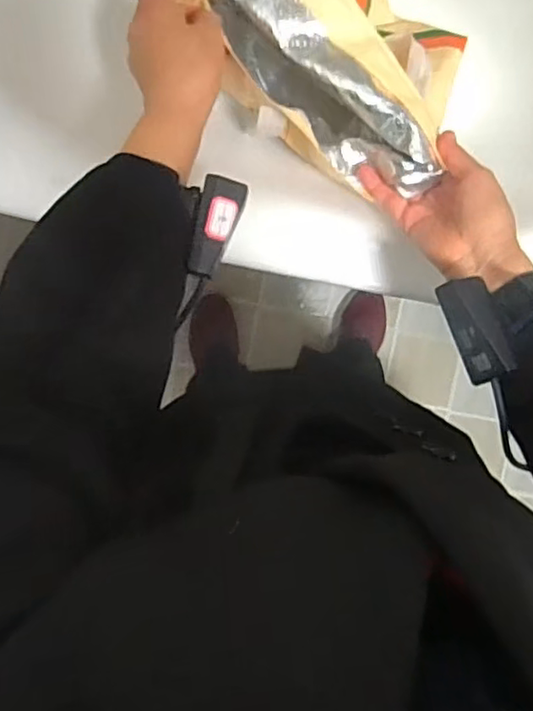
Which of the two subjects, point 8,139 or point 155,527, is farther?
point 8,139

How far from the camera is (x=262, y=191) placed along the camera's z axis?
577 mm

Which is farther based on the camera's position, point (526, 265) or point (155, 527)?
point (526, 265)

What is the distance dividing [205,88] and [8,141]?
0.236m

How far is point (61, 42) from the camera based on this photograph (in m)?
0.562

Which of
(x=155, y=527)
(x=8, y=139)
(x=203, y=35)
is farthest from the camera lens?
(x=8, y=139)

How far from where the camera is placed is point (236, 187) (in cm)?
43.3

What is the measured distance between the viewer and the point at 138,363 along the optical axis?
1.292 ft

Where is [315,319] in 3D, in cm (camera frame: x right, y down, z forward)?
(10.8, -8.6, 141.0)

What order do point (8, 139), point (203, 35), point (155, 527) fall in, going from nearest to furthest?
point (155, 527), point (203, 35), point (8, 139)

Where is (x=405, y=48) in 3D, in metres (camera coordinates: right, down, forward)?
(0.128, -0.285, 0.559)

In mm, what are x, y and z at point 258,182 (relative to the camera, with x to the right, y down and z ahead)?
(-7, -164, 584)

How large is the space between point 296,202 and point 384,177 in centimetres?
8.4

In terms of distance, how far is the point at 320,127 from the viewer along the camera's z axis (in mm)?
563

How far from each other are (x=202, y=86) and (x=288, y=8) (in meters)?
0.134

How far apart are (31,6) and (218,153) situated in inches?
8.34

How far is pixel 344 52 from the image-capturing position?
0.493 metres

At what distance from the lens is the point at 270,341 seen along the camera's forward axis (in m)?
1.401

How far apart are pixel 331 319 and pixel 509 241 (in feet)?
3.068

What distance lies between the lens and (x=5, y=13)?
1.751ft

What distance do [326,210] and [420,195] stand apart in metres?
0.085

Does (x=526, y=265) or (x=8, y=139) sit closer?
(x=526, y=265)

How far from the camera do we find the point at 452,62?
54.9 centimetres
